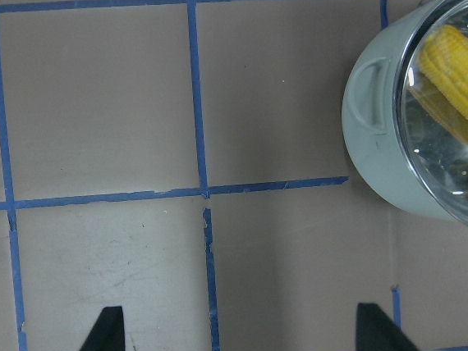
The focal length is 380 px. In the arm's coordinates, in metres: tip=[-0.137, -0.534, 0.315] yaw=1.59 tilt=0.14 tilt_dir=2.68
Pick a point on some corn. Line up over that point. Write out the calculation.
Corn: at (443, 55)
Where the gripper would land: (204, 225)
Offset right in the image ≈ 0.247 m
Offset up in the image ≈ 0.181 m
Image right, in the arm's axes = (cos(yaw), sin(yaw)) = (cos(1.59), sin(1.59)) = (-0.019, 1.000)
Image up, in the arm's axes = (-sin(yaw), cos(yaw)) = (-1.000, -0.019)
Move = offset right * image right + offset up * image up = 0.247 * (-0.019, 1.000) + 0.181 * (-1.000, -0.019) = (-0.186, 0.244) m
New position = tip + move = (-0.137, -0.534) + (-0.186, 0.244) = (-0.323, -0.290) m
Length of the move = sqrt((-0.186)^2 + 0.244^2) = 0.307 m
Lined up already (within 0.02 m)? 0.307 >= 0.02, so no
